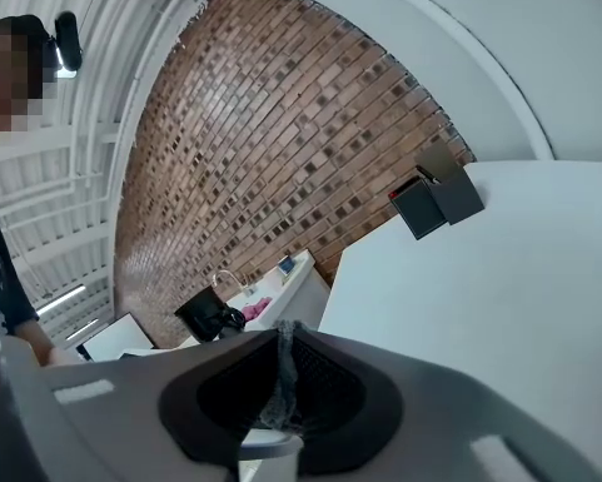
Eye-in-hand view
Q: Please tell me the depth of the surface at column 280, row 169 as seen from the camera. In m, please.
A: 0.844 m
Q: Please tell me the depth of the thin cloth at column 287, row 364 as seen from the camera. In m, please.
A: 0.096 m
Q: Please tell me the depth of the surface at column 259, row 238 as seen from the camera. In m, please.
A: 1.028 m
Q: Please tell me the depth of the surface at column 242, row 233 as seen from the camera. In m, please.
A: 1.061 m
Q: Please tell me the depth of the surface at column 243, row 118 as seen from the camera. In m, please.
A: 0.803 m
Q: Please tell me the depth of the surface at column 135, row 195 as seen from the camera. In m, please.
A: 1.367 m
